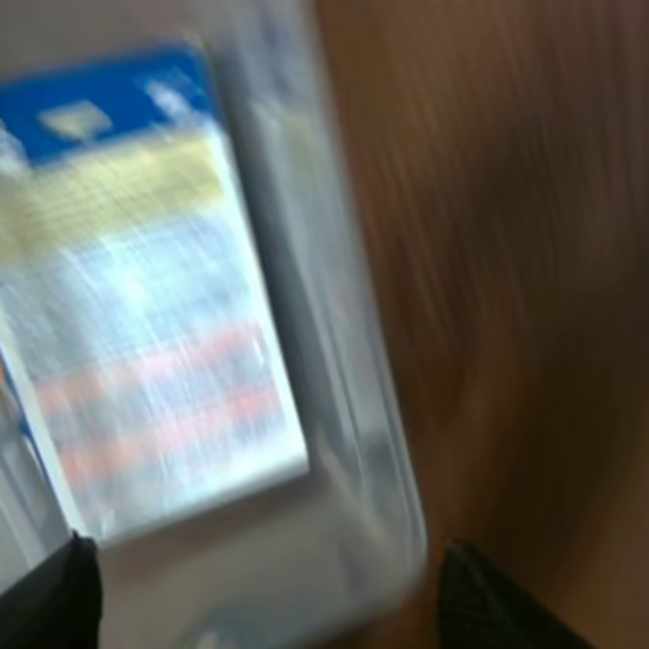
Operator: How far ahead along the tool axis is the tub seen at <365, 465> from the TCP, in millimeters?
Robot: Around 193 mm to go.
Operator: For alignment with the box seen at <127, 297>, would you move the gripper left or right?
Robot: Left, I think.
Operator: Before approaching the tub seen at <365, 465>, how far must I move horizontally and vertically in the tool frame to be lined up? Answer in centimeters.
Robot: Move 4.6 cm right and 11.0 cm down.
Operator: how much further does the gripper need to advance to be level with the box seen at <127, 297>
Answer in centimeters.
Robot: Looks like 15.1 cm.
